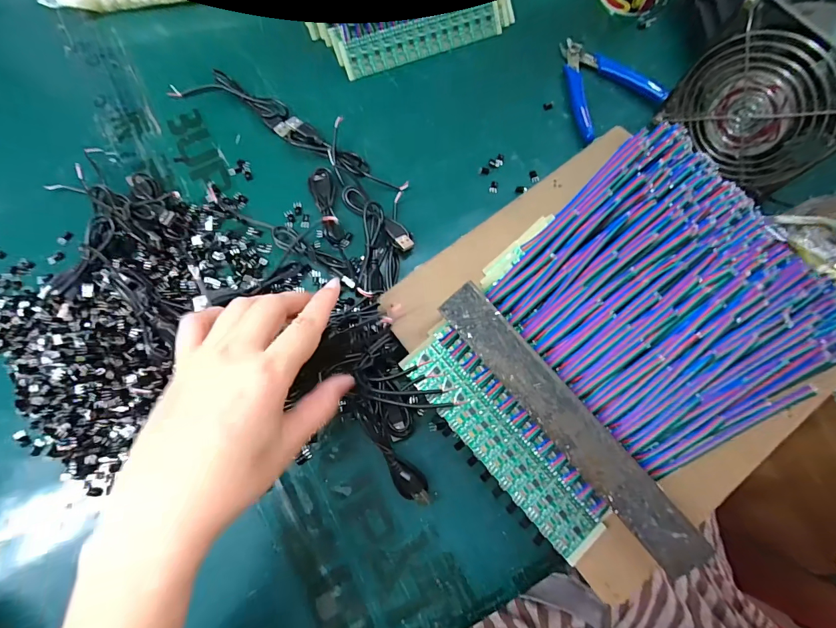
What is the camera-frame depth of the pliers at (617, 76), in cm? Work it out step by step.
Edges: (559, 44), (667, 96)
True size across the view ≈ 11.4 cm
Size in the image = √((667 - 559)² + (96 - 44)²) = 120 px
Focal length ≈ 380 px
Distance from the camera = focal length · true size / size in the image = 380 · 11.4 / 120 = 36.1 cm
